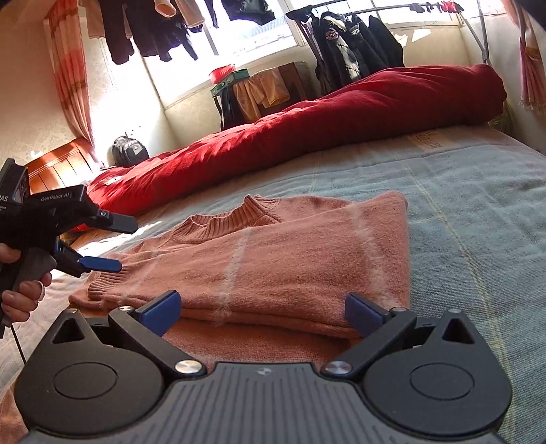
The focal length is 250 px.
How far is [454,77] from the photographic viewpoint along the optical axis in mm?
379

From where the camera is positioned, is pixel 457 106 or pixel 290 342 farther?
pixel 457 106

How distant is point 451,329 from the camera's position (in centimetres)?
7.0

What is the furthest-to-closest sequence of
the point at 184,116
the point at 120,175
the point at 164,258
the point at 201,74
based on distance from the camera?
1. the point at 184,116
2. the point at 201,74
3. the point at 120,175
4. the point at 164,258

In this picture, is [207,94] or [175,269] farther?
[207,94]

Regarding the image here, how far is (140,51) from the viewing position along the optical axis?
4.907ft

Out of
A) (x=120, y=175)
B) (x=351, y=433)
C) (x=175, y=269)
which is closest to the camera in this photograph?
(x=351, y=433)

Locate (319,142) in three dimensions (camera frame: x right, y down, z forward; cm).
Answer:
(12.4, -20.5, 53.4)

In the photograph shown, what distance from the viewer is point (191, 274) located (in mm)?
242

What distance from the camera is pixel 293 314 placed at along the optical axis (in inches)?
6.16

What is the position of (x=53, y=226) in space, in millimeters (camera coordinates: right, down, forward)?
(-191, -8, 173)

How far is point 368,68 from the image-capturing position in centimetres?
127.6

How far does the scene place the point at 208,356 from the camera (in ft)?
0.531

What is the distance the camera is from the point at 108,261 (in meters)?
0.281

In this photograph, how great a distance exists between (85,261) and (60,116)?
176.4 cm

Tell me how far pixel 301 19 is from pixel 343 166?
1.427m

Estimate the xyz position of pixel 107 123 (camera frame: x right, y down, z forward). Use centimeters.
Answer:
(-127.5, -90.6, 163.7)

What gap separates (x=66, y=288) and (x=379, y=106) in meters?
0.819

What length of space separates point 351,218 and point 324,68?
1.712 metres

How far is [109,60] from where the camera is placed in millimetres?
1624

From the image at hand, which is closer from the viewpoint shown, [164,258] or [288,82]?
[164,258]

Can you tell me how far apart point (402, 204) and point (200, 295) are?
196 millimetres

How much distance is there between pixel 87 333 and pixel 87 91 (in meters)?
1.983
